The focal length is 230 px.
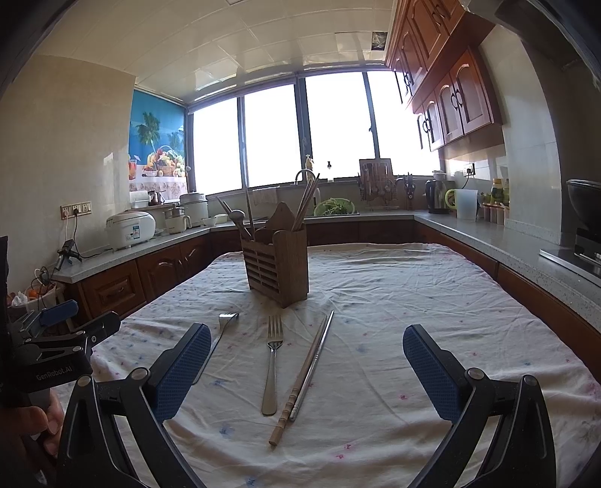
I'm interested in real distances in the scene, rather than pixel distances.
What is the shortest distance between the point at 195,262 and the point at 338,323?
4.471 feet

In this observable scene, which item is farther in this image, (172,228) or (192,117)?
(192,117)

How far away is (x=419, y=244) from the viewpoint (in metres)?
0.675

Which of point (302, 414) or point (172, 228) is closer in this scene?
point (302, 414)

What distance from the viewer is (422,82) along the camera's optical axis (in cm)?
102.1

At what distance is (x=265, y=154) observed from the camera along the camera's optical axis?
2.141 metres

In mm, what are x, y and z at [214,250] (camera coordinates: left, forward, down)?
(679, 1641, -52)

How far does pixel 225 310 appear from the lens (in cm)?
41.2

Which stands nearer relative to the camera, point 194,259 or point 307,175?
point 194,259

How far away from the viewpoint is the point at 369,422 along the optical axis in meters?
0.161

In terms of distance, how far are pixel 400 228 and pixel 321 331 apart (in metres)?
1.201

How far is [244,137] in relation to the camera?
2.118 metres

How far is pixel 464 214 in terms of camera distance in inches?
36.90

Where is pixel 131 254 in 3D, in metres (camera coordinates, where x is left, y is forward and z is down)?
(0.869, 0.916, -0.016)

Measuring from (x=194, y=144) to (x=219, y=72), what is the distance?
931 millimetres

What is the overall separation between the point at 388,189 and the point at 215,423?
176.9cm

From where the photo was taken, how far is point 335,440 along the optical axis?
148 millimetres
